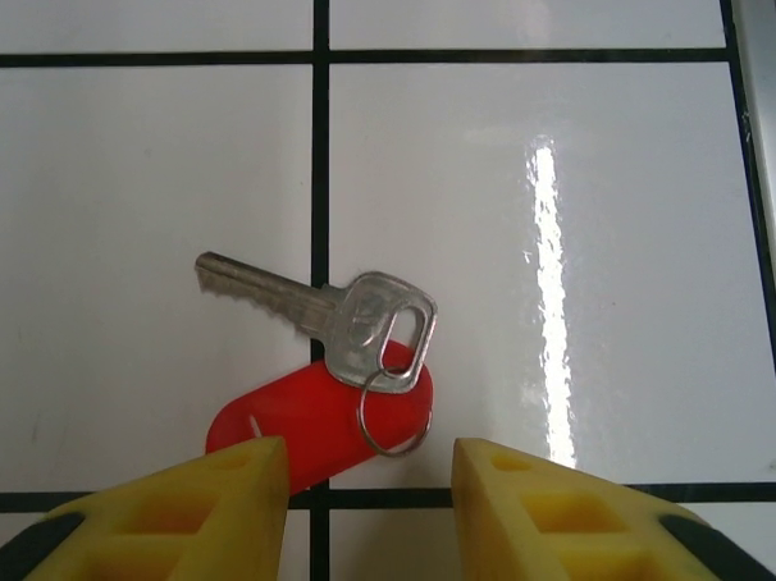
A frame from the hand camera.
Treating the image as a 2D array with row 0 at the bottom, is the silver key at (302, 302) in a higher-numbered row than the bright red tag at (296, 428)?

yes

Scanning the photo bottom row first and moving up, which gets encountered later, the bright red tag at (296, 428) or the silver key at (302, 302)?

the silver key

